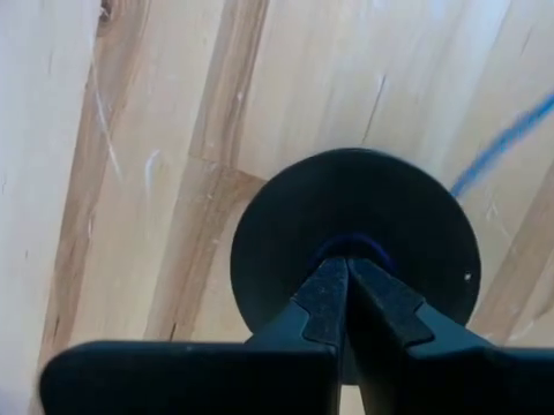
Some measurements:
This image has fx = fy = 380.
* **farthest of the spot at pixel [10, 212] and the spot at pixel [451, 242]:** the spot at pixel [10, 212]
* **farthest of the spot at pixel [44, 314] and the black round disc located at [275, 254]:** the spot at pixel [44, 314]
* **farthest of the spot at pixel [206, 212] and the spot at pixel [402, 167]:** the spot at pixel [206, 212]
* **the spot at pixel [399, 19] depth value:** 116 mm
